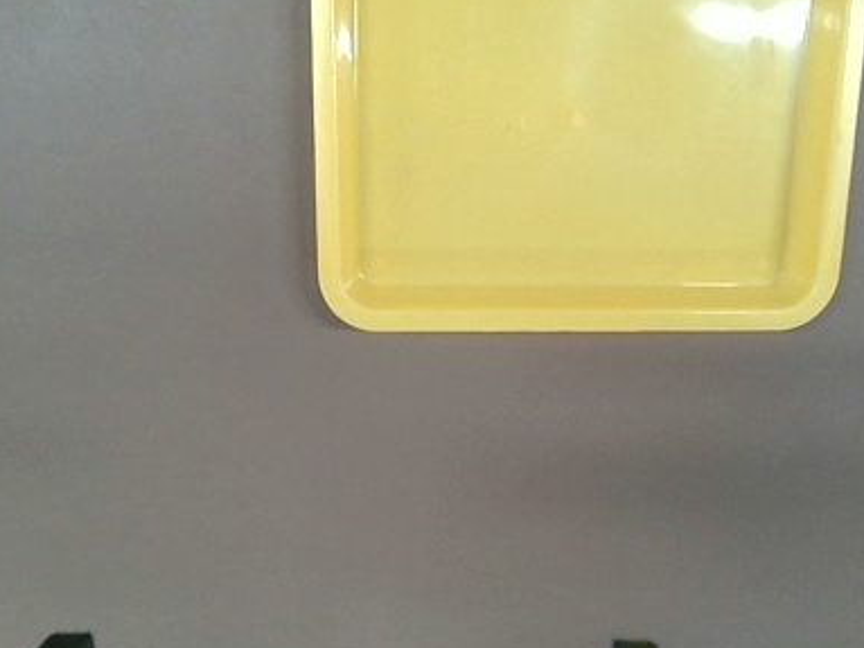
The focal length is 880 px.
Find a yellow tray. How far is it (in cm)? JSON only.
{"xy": [585, 91], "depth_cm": 55.6}
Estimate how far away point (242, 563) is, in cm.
63.4
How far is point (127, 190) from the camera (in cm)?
56.7
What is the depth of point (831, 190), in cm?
55.0
